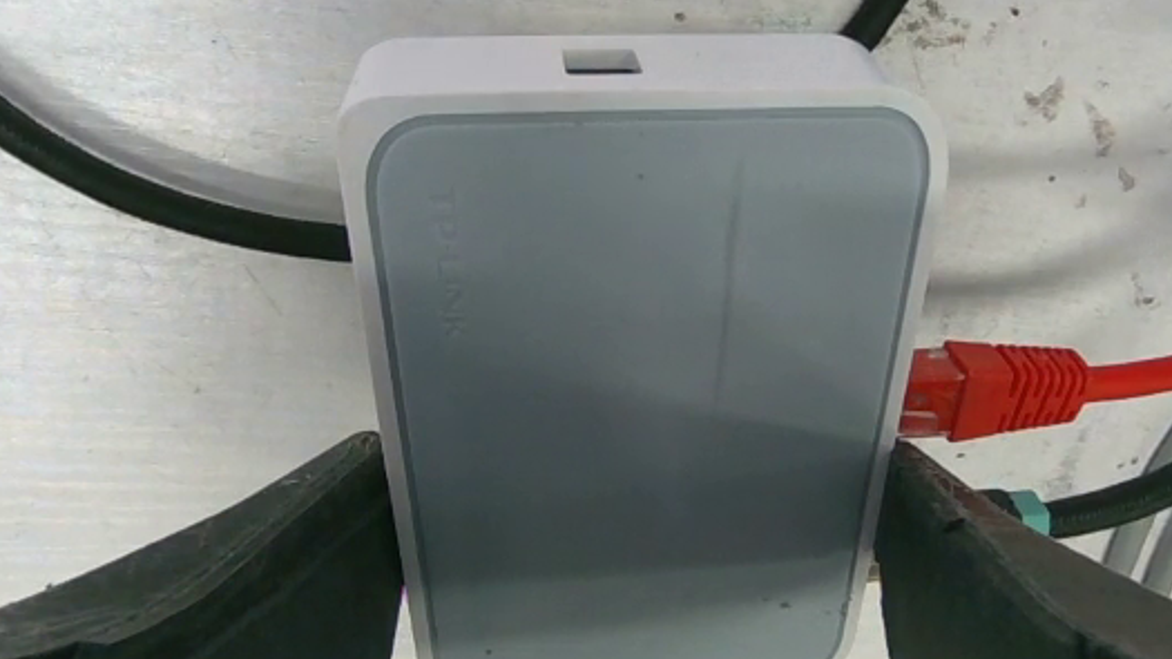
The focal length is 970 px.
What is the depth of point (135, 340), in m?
0.173
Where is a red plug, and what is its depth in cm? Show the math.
Position in the image: (987, 389)
Edges: (992, 434), (997, 345)
Size in pixels = sqrt((997 - 992)^2 + (434 - 345)^2) = 89 px
Real size: about 1.4 cm
Depth = focal length * real size / size in pixels = 970 * 1.4 / 89 = 15.3 cm
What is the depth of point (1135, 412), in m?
0.239
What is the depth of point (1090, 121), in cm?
20.0
